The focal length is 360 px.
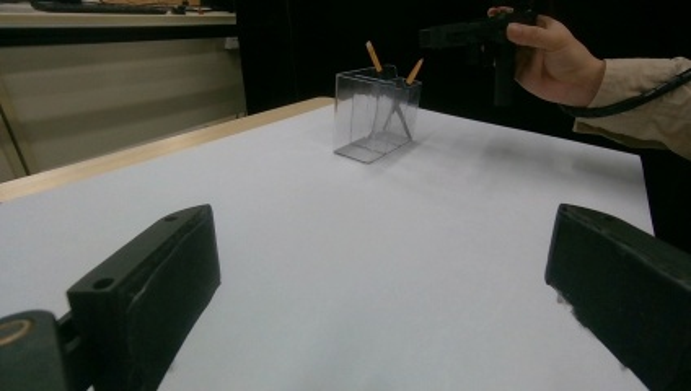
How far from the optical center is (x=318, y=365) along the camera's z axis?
0.20m

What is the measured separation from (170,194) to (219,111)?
5.338ft

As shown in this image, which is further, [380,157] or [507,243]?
[380,157]

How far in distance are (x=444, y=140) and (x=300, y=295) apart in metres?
0.37

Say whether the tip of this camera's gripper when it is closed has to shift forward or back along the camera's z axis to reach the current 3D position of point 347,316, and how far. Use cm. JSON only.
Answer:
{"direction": "forward", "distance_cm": 11.6}

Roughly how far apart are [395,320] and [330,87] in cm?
133.3

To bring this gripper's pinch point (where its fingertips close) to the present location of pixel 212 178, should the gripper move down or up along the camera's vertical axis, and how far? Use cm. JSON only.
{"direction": "up", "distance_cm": 2.7}

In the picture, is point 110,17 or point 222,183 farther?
point 110,17

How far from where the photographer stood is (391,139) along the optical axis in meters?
0.47

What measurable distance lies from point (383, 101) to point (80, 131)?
138.5cm

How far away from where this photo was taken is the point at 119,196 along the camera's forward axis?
0.34 meters

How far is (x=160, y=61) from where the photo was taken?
1492 mm

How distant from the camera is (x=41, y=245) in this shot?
27.0 cm

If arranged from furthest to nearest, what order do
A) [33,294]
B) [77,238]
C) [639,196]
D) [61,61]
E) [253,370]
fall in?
[61,61]
[639,196]
[77,238]
[33,294]
[253,370]

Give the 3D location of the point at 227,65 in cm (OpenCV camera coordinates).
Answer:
(-60.3, -66.1, 178.9)

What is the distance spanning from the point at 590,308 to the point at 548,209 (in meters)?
0.33

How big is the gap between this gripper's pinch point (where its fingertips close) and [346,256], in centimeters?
17.5

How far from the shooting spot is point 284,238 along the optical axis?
0.979ft

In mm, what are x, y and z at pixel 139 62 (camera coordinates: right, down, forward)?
(-834, -538, 1417)

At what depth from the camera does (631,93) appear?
382 mm

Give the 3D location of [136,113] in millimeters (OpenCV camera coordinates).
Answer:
(-881, -348, 1475)

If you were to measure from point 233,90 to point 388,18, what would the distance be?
104.9 cm

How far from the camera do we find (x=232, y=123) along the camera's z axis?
60.7 cm

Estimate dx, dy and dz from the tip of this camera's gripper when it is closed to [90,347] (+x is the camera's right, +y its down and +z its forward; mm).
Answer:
(-50, 17, -58)

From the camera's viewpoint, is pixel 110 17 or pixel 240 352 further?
pixel 110 17

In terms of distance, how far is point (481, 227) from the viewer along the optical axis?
1.091 feet

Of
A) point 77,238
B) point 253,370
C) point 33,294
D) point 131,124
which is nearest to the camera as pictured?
point 253,370
